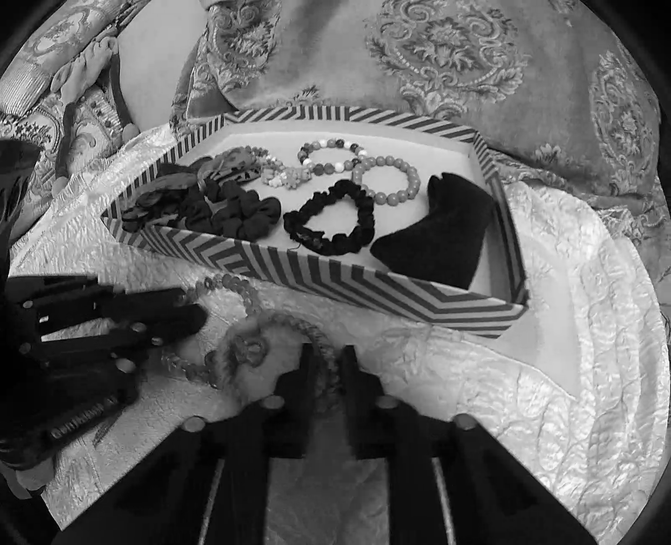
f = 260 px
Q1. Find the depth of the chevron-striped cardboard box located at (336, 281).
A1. Depth: 123 mm.

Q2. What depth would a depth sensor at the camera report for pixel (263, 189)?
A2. Roughly 210 mm from the viewpoint.

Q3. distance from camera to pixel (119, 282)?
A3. It's about 160 mm away.

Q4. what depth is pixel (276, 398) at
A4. It's 79 mm away.

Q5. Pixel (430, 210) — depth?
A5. I'd say 150 mm.

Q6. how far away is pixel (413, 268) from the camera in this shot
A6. 116 mm.

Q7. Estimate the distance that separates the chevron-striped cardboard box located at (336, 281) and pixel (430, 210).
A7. Approximately 83 mm.

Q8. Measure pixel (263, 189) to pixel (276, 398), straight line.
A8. Best guess: 183 mm.

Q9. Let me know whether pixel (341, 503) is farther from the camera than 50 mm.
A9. Yes

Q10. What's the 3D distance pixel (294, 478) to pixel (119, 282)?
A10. ~190 mm

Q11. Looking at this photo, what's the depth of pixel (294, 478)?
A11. Maybe 85 mm.

